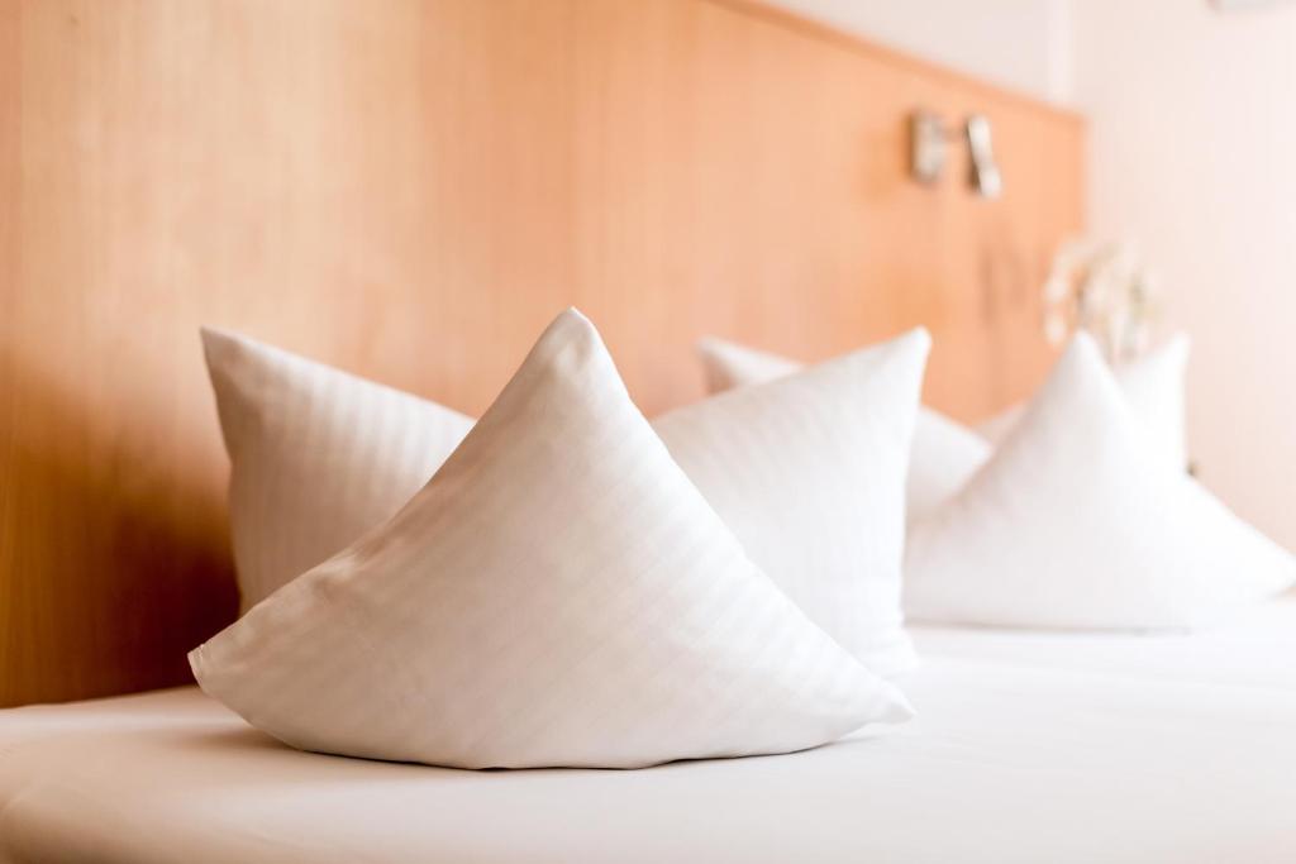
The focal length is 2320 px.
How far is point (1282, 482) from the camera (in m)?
3.616
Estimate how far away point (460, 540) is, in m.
1.837
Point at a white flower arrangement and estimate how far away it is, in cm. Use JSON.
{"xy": [1100, 299], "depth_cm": 347.3}
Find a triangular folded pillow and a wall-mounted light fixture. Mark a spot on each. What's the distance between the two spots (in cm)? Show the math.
Triangular folded pillow: at (729, 447), depth ≈ 214.6 cm
Wall-mounted light fixture: at (937, 147), depth ≈ 330.0 cm
Offset in the image plane ≈ 53.8 cm
Depth offset = 330.0 − 214.6 = 115.4 cm
Distance = √(offset in the image plane² + depth offset²) = √(53.8² + 115.4²) = 127.3 cm
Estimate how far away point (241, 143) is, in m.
2.300
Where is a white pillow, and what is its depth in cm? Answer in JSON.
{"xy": [543, 606], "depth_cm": 182.3}
